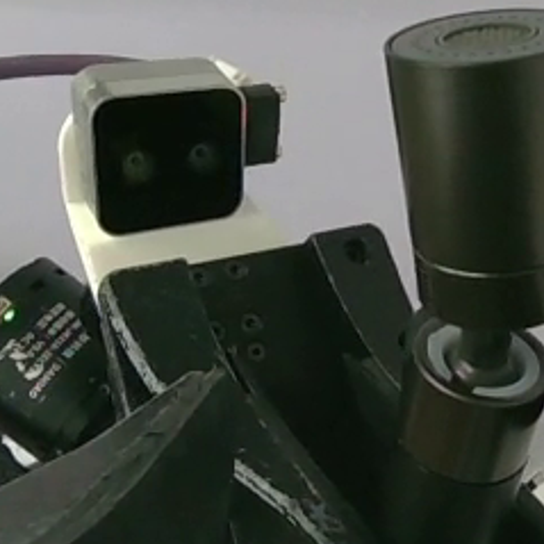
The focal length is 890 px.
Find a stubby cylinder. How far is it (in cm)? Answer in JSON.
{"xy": [492, 96], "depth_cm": 11.2}
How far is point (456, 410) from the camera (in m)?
0.142
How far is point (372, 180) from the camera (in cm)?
73.8
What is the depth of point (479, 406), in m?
0.140
